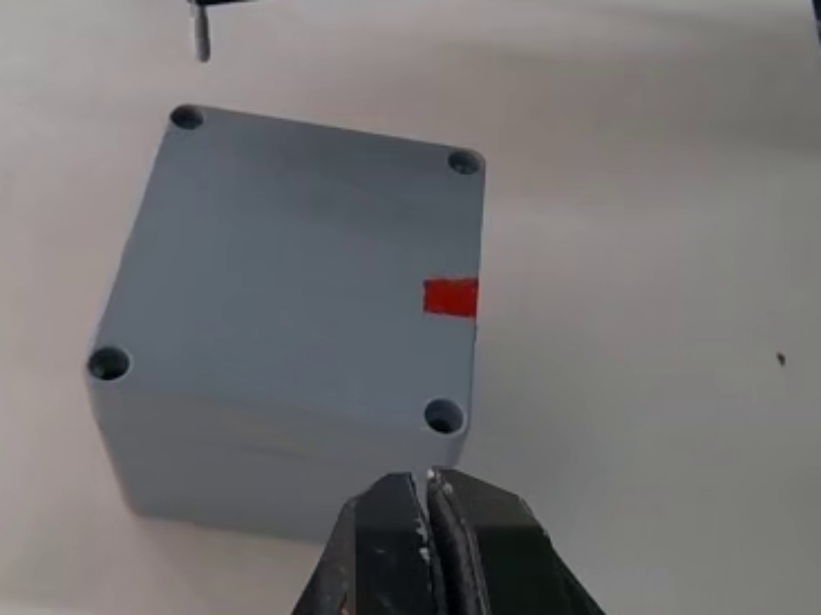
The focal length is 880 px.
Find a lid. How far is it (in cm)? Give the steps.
Position in the image: (294, 265)
Endpoints: (125, 255), (474, 284)
Apparent size = √((474 - 125)² + (284 - 255)²) = 350 px
Physical size ≈ 6.7 cm
Distance from the camera = focal length · physical size / apparent size = 880 · 6.7 / 350 = 16.8 cm
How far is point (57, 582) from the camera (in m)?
0.20
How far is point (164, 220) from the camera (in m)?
0.17
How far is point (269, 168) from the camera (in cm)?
17.9
